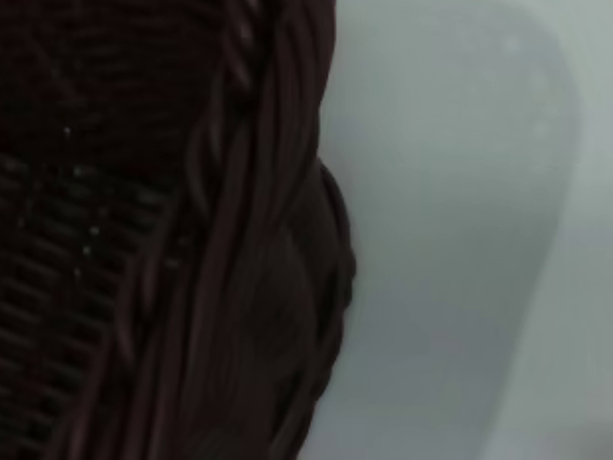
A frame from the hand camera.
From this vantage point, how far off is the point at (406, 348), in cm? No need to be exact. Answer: 28 centimetres
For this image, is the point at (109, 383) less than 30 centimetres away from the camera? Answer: yes
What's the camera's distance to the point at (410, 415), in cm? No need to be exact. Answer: 28 centimetres
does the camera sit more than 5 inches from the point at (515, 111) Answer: yes
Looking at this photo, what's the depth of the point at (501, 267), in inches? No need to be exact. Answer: 11 inches
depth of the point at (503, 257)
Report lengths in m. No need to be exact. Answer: 0.28 metres
